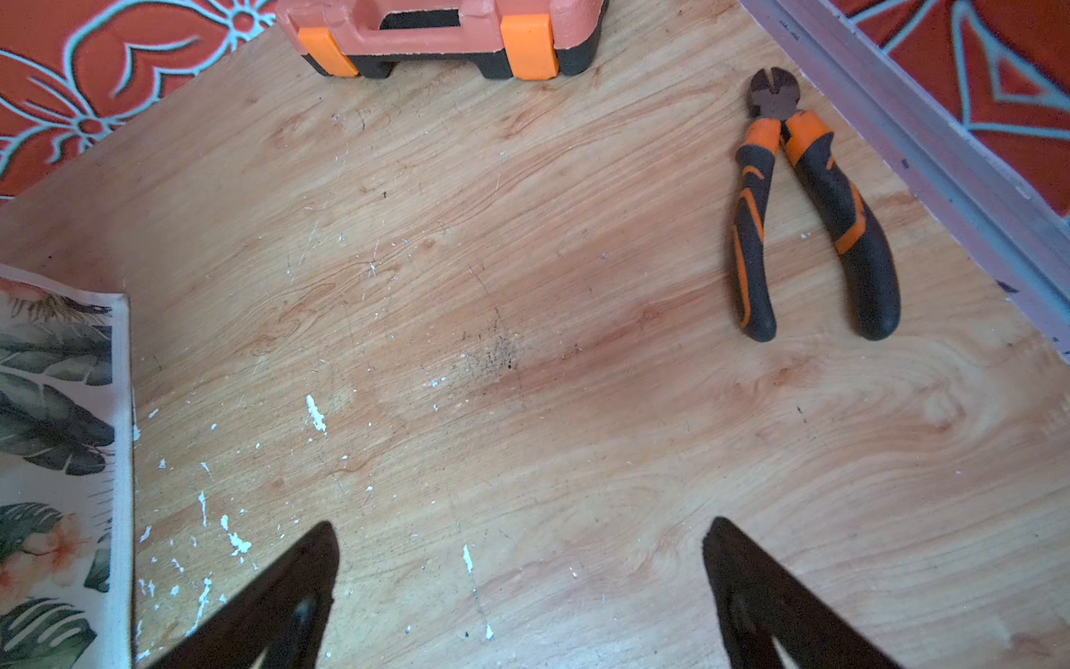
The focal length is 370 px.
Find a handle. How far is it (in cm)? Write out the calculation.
Location: (852, 226)
Edge pixels: (802, 111), (891, 333)
Apparent size = √((891 - 802)² + (333 - 111)²) = 239 px
True size ≈ 12.1 cm
Depth = focal length × true size / apparent size = 370 × 12.1 / 239 = 18.7 cm
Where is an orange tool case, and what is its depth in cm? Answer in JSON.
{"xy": [521, 38], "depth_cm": 25.3}
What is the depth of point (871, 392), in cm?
18.2
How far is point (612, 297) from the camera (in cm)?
22.8
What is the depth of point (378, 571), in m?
0.222
